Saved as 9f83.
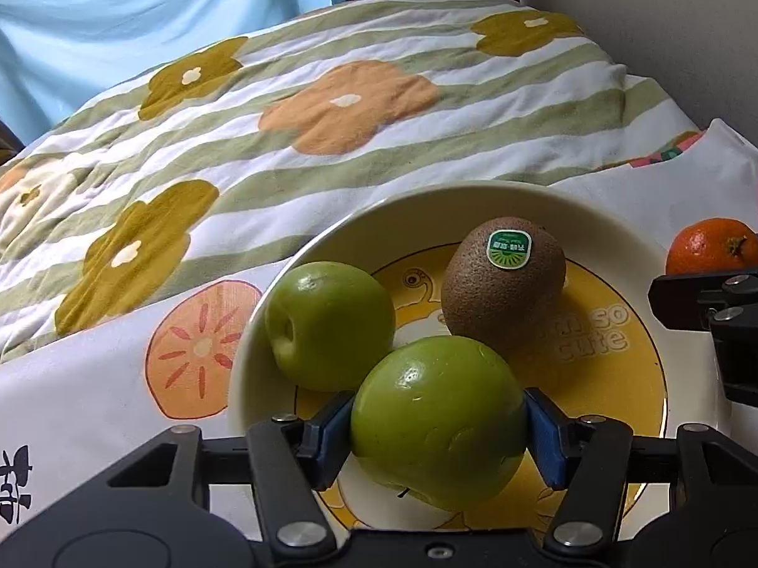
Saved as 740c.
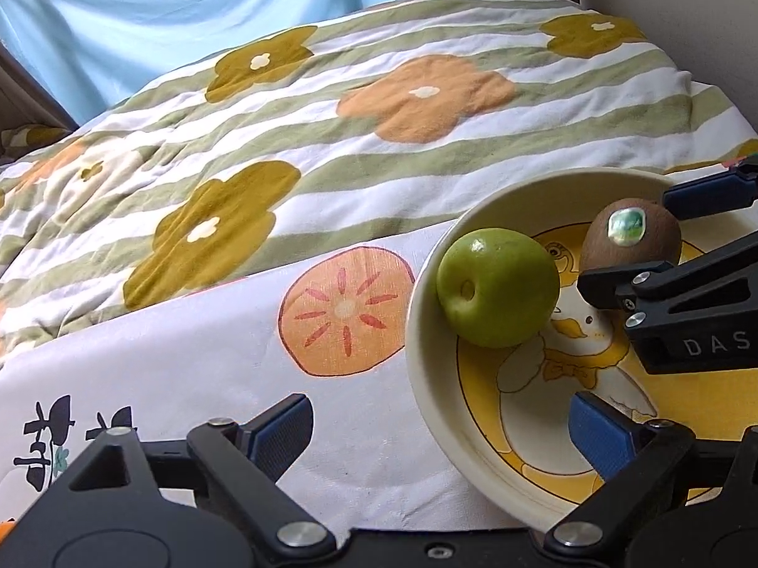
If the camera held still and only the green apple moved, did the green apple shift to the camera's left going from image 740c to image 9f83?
yes
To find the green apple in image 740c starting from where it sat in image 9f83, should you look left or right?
right
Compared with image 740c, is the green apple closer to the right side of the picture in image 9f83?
no
